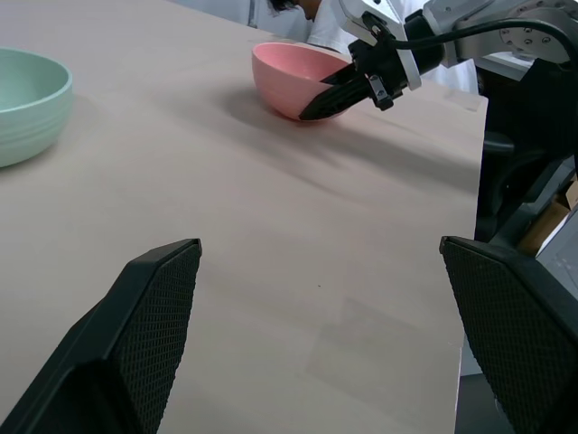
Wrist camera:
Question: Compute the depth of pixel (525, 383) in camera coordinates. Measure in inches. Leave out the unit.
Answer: 2.6

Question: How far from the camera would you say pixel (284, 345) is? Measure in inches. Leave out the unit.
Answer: 7.3

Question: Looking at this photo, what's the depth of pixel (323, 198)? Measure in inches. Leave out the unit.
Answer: 11.6

